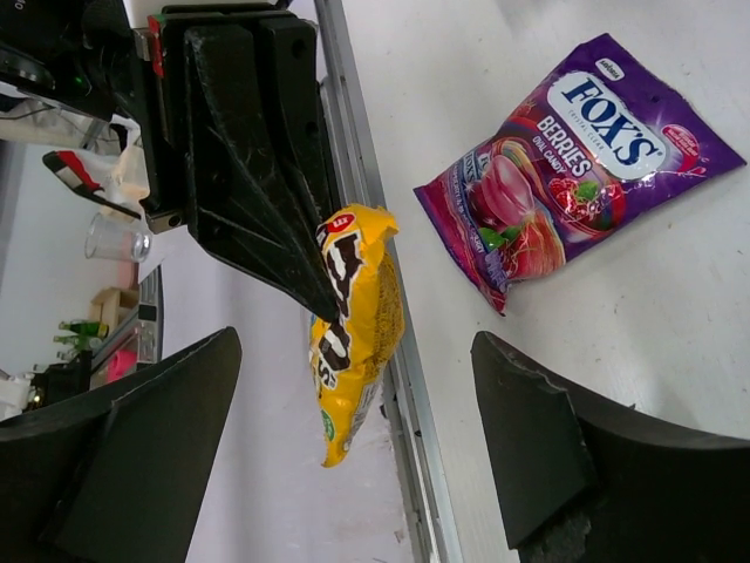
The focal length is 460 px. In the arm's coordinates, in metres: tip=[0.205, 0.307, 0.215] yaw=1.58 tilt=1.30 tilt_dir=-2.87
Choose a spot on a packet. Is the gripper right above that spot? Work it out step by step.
Packet: at (602, 143)
Spot straight below the gripper: (581, 386)
Error right in the image ≈ 0.043 m
Error up in the image ≈ 0.139 m
Image right, in the arm's axes = (cos(yaw), sin(yaw)) = (cos(1.58), sin(1.58)) = (-0.009, 1.000)
Image up, in the arm's axes = (-sin(yaw), cos(yaw)) = (-1.000, -0.009)
Move = error right · image right + error up · image up = 0.043 · (-0.009, 1.000) + 0.139 · (-1.000, -0.009) = (-0.139, 0.042) m
Goal = tip + move = (0.205, 0.307) + (-0.139, 0.042) = (0.066, 0.349) m
Length of the move = √((-0.139)² + 0.042²) = 0.145 m
Lined up (within 0.02 m)? 0.145 ≥ 0.02, so no
